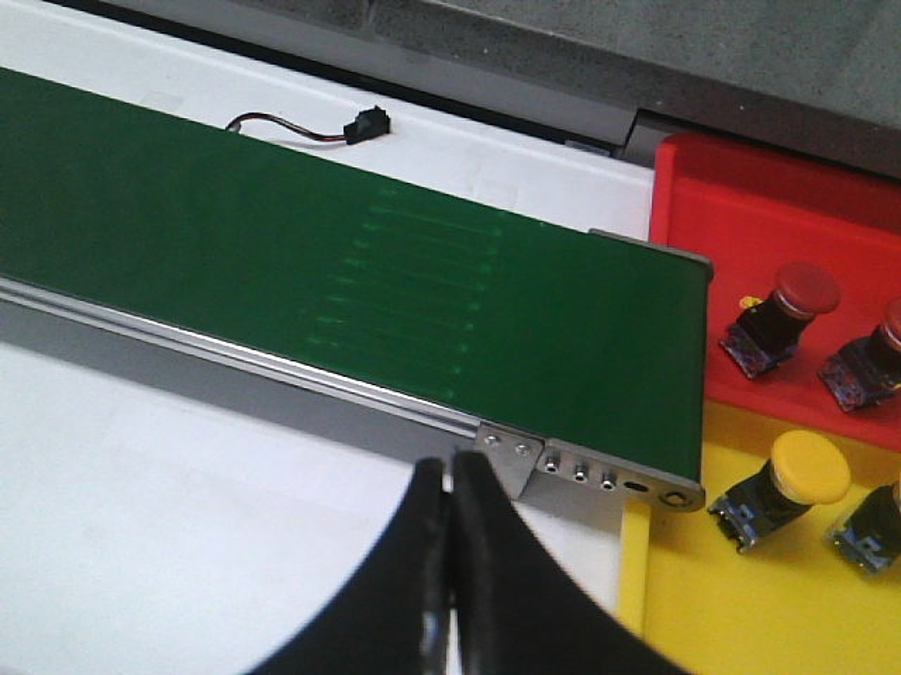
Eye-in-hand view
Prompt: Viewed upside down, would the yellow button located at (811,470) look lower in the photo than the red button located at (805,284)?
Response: No

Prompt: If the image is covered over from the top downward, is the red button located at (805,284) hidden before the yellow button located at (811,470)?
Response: Yes

